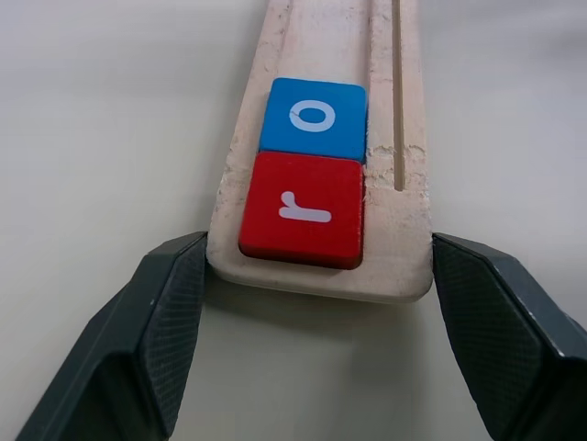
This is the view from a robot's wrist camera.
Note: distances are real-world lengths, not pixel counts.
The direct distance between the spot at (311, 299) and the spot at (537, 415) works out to 5.8 centimetres.
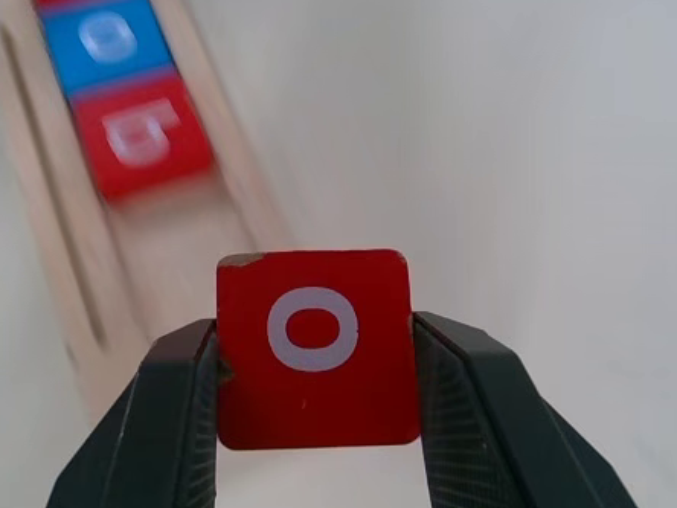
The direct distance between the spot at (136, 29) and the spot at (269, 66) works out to 4.0 centimetres.
